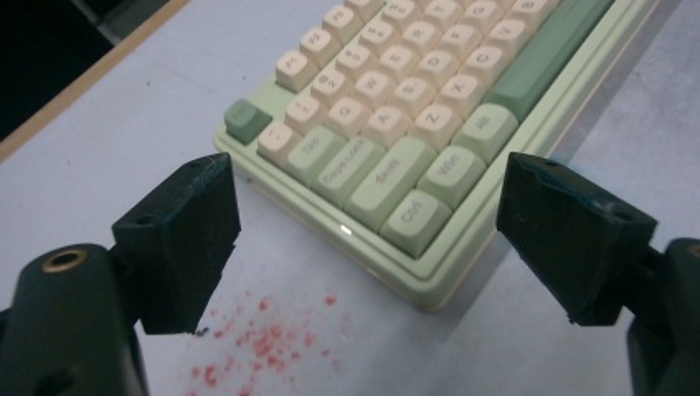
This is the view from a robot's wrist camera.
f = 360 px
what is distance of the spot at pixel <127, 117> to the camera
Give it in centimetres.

Roughly 28.7 centimetres.

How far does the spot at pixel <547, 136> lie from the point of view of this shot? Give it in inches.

Close to 5.5 inches.

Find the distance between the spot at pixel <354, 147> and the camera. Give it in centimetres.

That's 15.2 centimetres.

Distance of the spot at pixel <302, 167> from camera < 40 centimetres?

Yes.

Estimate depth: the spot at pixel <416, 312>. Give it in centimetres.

The spot at pixel <416, 312> sits about 13.9 centimetres away.

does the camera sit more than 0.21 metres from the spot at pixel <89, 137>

Yes.

